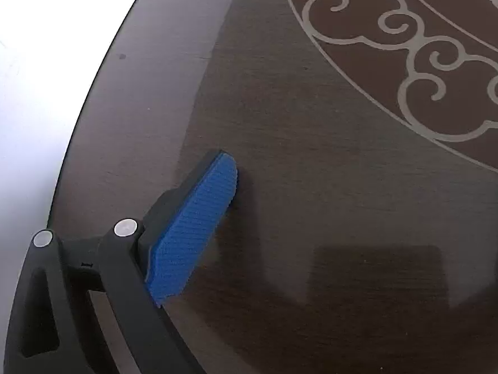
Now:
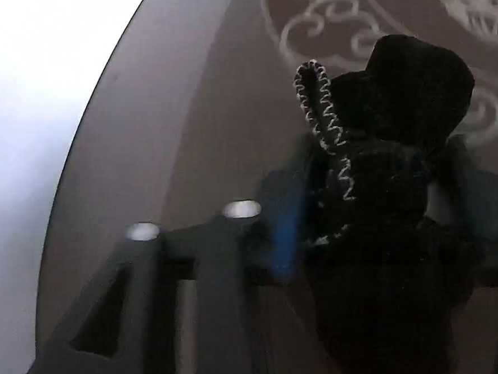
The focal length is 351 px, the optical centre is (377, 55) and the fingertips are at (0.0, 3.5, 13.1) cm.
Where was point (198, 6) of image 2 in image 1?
out of view
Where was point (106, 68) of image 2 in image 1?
[112, 46]
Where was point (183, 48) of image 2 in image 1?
[195, 23]
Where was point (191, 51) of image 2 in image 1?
[204, 26]
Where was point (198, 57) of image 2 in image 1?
[211, 32]
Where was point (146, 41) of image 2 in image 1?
[156, 15]
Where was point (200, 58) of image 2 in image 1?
[213, 34]
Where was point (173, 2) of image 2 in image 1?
out of view
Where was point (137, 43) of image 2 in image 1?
[146, 17]
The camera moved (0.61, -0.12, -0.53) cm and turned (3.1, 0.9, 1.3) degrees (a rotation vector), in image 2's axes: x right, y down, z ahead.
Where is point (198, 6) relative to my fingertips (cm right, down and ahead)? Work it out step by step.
In image 1: out of view, so can't triangulate
Estimated depth ≈ 16.0 cm
Right of the camera ≈ -9.1 cm
Down from the camera ≈ -2.5 cm
Offset = (right, down, depth) − fingertips = (-9.1, -2.5, 16.0) − (0.0, 3.5, 13.1) = (-9.1, -6.0, 2.9) cm
If I closed now, would that point be between the fingertips? no
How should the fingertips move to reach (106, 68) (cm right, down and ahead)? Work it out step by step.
In image 1: (112, 46)
Lens distortion: too large to triangulate
Estimated depth ≈ 13.6 cm
Right of the camera ≈ -13.5 cm
Down from the camera ≈ 0.6 cm
Offset = (right, down, depth) − fingertips = (-13.5, 0.6, 13.6) − (0.0, 3.5, 13.1) = (-13.5, -2.9, 0.5) cm
If I closed now, would that point be between the fingertips? no
